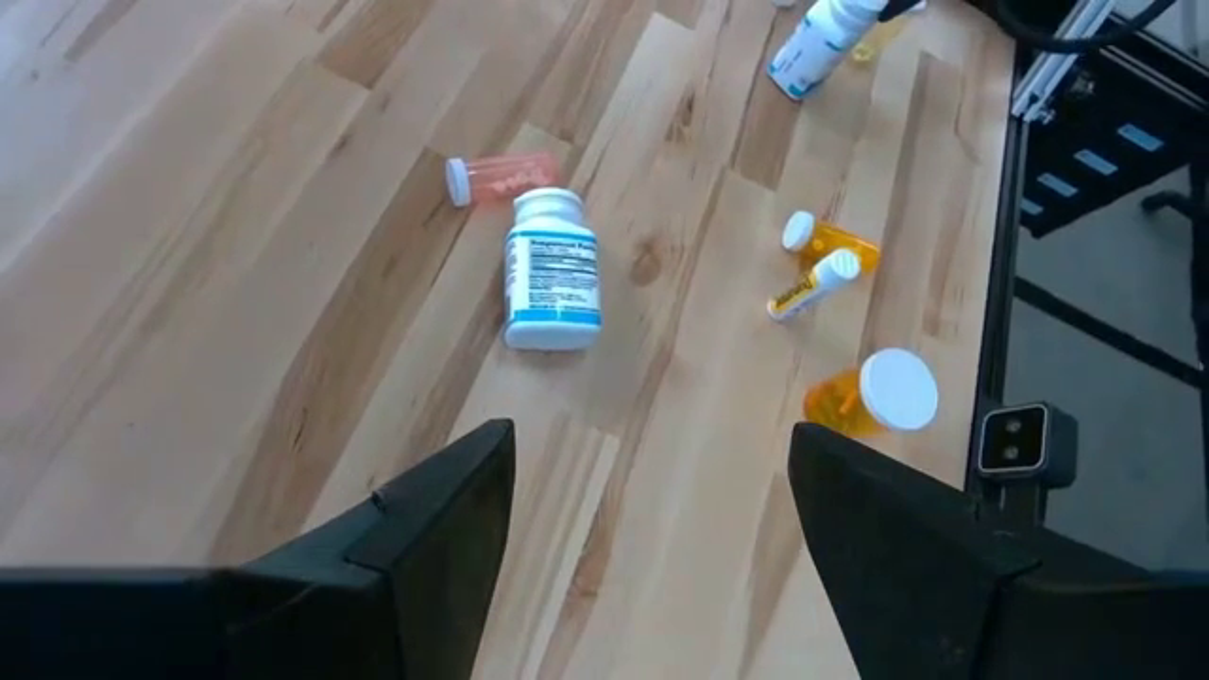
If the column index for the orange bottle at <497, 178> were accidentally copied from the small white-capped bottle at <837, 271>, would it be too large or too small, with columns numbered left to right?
too large
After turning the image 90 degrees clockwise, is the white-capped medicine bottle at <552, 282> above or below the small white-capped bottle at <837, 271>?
above
